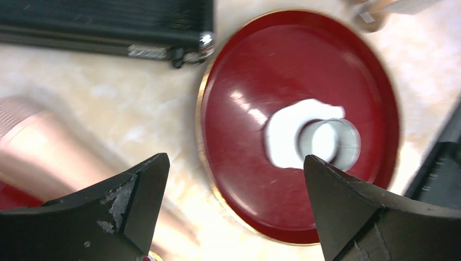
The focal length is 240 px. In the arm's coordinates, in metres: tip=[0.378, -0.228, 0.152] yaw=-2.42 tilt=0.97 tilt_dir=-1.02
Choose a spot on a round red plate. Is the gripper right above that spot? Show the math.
Round red plate: at (295, 58)
Where the gripper would land: (208, 155)
Offset right in the picture ≈ 0.120 m
Offset up in the picture ≈ 0.133 m
Picture right, in the arm's axes = (cos(yaw), sin(yaw)) = (cos(-2.42), sin(-2.42)) = (-0.751, -0.661)
Picture up, in the arm's axes = (-sin(yaw), cos(yaw)) = (0.661, -0.751)
Move = offset right × picture right + offset up × picture up = 0.120 × (-0.751, -0.661) + 0.133 × (0.661, -0.751) = (-0.002, -0.179) m
Target = tip + move = (0.378, -0.228) + (-0.002, -0.179) = (0.376, -0.407) m
Length of the move = √((-0.002)² + (-0.179)²) = 0.179 m
Lined up (within 0.02 m)? 0.179 ≥ 0.02, so no
